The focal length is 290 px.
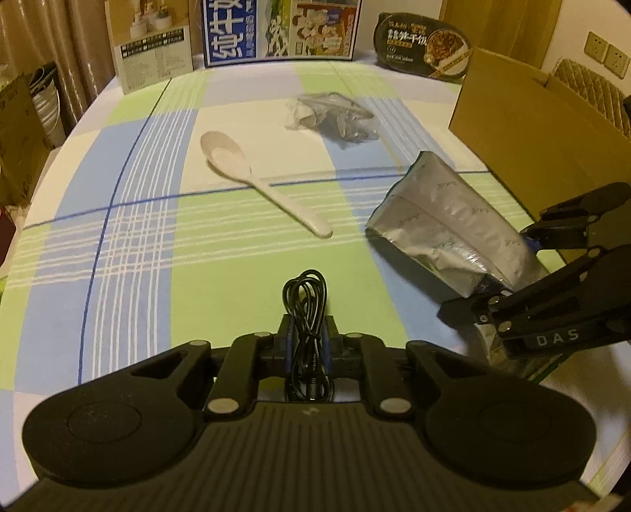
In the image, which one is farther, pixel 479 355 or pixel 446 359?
pixel 479 355

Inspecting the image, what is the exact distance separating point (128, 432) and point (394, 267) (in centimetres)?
19.4

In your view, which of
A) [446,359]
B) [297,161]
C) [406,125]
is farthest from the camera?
[406,125]

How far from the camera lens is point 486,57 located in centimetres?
23.8

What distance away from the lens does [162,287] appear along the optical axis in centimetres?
18.5

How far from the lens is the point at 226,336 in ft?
0.555

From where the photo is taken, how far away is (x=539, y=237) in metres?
0.159

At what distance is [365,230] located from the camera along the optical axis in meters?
0.229

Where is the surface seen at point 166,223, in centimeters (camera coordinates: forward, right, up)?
(21.9, -11.7, 2.2)

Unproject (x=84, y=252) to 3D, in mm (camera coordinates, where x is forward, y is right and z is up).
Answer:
(195, -189, -2)

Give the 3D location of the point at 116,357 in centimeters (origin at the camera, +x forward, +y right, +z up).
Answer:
(15.0, -12.4, -6.8)

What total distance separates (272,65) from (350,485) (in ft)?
1.778

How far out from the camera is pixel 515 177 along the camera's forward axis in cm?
26.7

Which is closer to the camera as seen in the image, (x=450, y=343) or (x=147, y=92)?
(x=450, y=343)

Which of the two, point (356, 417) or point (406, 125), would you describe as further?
point (406, 125)

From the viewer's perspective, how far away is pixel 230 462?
0.139 ft

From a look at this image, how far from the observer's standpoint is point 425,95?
0.414 metres

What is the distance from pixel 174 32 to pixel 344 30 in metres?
0.298

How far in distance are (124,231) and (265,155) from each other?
151 millimetres

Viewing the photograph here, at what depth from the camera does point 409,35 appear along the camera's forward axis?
42.0cm

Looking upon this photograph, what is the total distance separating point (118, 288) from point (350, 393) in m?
0.172

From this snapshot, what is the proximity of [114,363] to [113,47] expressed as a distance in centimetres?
45.3

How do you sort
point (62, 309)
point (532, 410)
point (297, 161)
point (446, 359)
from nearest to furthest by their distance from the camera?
point (532, 410)
point (446, 359)
point (62, 309)
point (297, 161)
